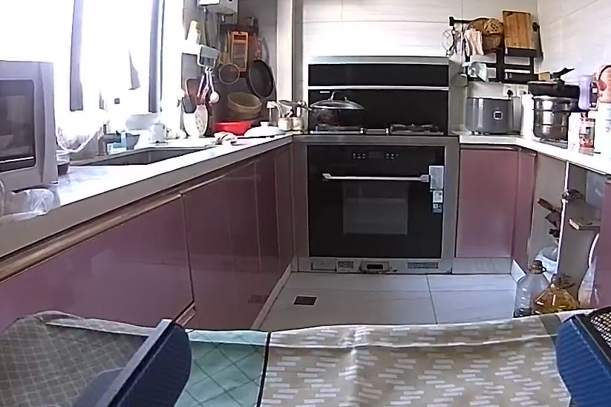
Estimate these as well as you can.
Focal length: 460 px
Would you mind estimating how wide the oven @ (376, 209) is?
86.4 centimetres
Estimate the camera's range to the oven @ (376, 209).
249.7 centimetres
